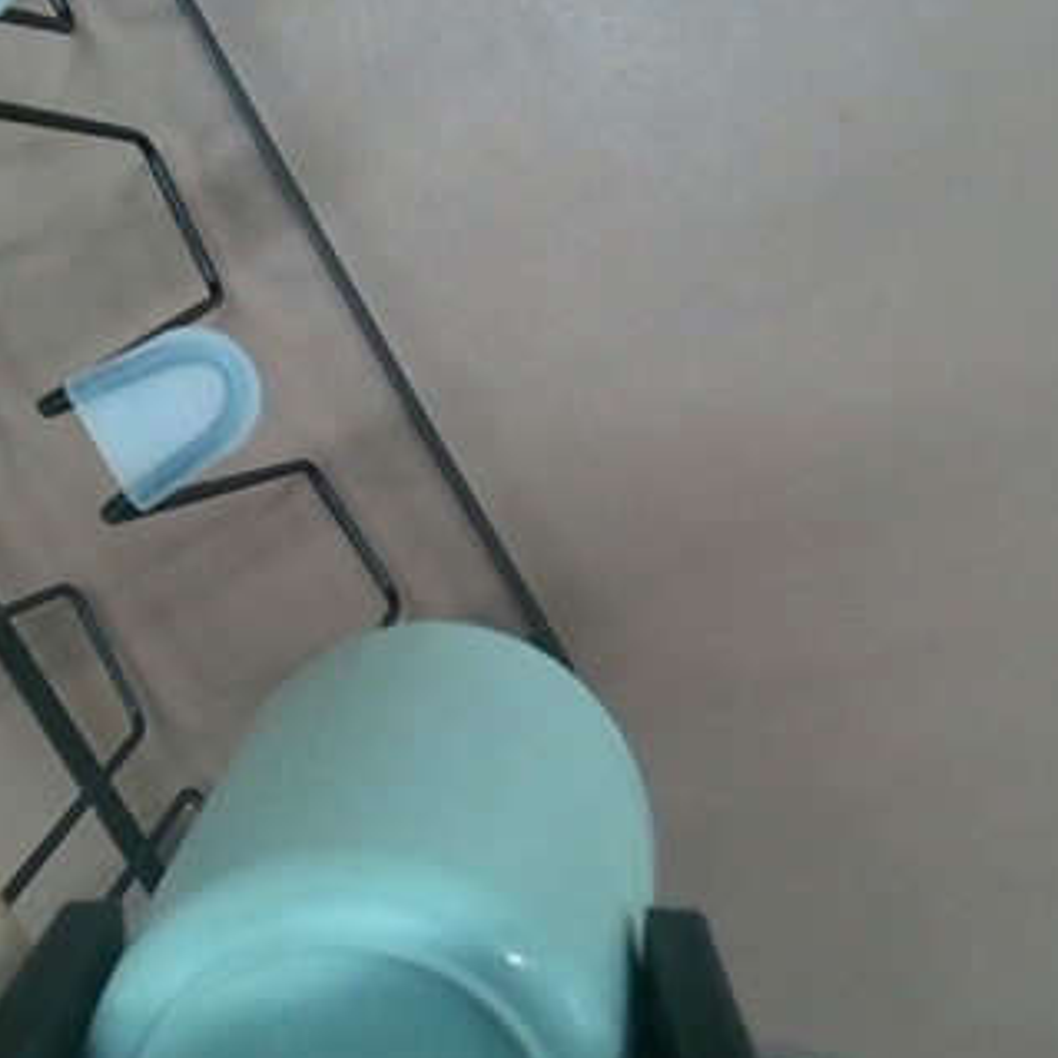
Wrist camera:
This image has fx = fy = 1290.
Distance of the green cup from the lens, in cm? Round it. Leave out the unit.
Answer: 15
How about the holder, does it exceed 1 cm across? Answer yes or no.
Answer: yes
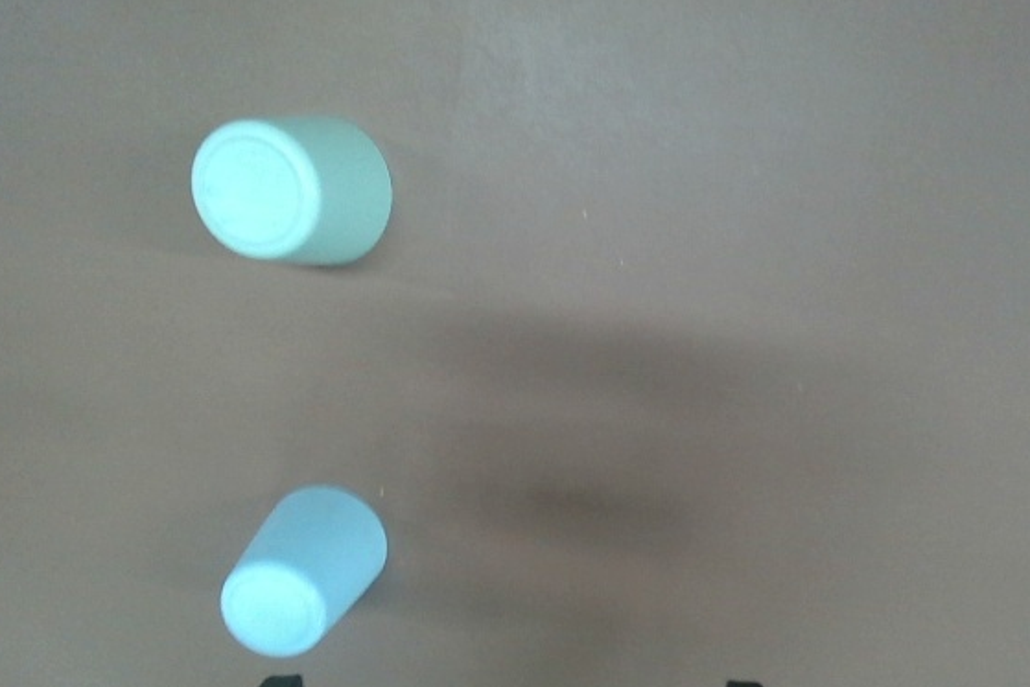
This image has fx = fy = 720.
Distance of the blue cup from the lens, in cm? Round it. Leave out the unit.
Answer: 37
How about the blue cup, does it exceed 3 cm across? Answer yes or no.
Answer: yes
